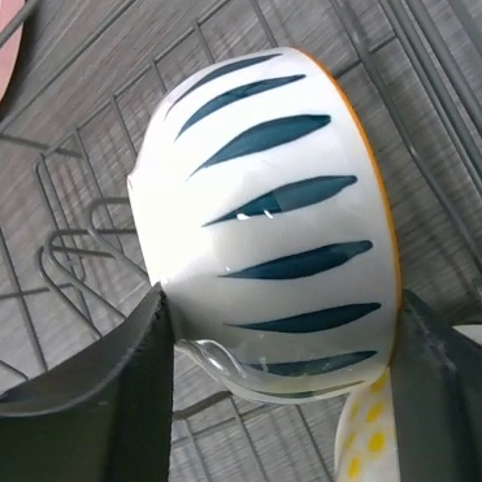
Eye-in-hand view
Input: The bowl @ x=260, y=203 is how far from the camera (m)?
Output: The depth is 0.116 meters.
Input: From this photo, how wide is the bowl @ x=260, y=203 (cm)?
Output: I'd say 6.5 centimeters.
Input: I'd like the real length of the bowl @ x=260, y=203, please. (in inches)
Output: 3.7 inches, roughly.
